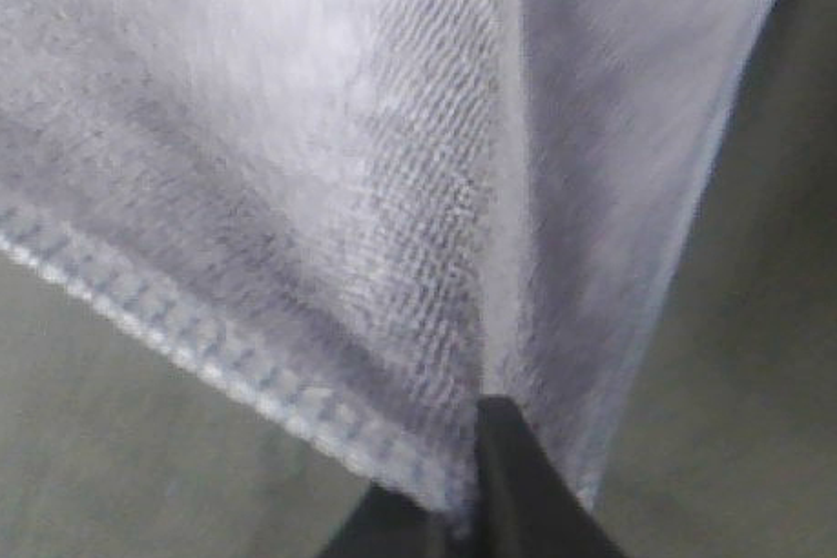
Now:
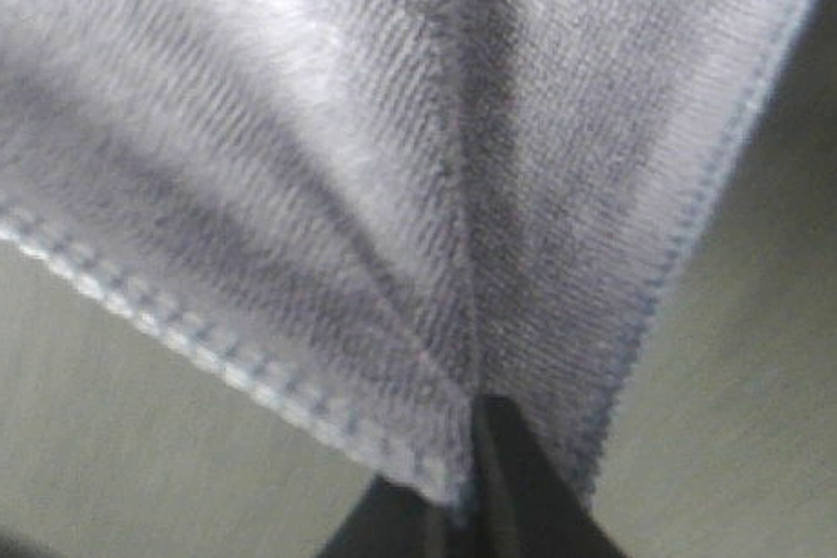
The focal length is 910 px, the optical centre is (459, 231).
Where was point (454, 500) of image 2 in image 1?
on the gripper
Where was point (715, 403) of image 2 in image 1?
out of view
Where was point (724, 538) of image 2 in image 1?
out of view
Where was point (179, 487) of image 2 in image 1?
out of view
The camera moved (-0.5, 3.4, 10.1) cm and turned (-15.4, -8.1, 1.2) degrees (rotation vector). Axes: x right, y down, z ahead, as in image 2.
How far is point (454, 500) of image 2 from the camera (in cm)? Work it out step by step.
In image 1: it moves with the camera, so can't triangulate
Depth ~ 9.4 cm
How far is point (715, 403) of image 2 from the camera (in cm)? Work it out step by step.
In image 1: out of view, so can't triangulate
Depth ~ 19.8 cm
